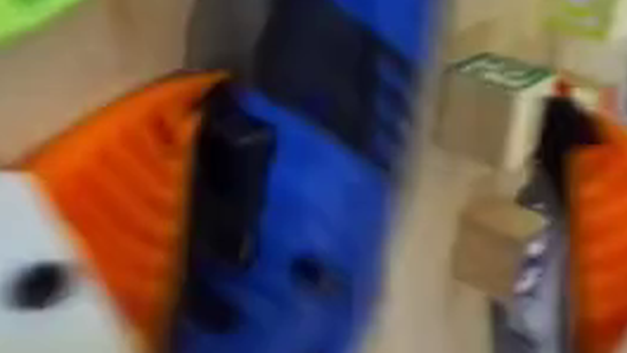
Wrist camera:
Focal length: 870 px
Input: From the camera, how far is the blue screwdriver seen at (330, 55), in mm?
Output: ~183 mm
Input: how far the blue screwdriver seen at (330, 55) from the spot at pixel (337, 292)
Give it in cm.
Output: ~5.3 cm
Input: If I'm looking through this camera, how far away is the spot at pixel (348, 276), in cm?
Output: ~19.6 cm
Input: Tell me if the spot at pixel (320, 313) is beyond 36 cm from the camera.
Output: nope
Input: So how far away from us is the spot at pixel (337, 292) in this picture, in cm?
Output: ~19.8 cm
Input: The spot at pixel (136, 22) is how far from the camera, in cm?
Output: ~18.3 cm
